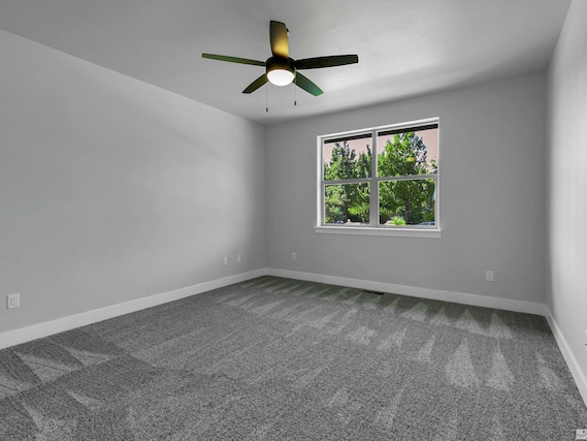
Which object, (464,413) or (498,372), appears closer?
(464,413)

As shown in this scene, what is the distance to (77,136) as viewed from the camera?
10.1ft

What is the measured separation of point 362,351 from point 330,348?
0.26m

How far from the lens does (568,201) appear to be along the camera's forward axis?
94.0 inches

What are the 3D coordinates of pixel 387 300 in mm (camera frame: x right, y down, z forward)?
(1203, 1022, 4039)

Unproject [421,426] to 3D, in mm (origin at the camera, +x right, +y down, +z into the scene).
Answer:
(687, 1106, 1695)

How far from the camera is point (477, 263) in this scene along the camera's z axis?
12.6 feet

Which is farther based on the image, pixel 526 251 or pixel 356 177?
pixel 356 177

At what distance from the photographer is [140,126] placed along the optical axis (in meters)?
3.65

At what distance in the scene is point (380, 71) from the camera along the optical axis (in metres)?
3.38

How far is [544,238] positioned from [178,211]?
14.2 ft

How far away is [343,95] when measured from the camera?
405cm

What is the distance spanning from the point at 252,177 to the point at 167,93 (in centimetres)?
187

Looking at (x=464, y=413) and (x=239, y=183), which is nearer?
(x=464, y=413)

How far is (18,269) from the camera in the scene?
8.82 ft

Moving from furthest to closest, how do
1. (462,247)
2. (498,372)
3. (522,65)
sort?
(462,247)
(522,65)
(498,372)

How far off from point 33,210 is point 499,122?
194 inches

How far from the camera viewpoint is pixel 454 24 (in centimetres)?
256

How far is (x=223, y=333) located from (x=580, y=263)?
2.81m

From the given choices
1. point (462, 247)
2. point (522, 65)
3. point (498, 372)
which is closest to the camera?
point (498, 372)

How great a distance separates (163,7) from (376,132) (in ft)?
10.4

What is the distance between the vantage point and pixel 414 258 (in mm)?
4235

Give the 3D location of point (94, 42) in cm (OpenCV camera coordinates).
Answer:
(-179, -160, 278)
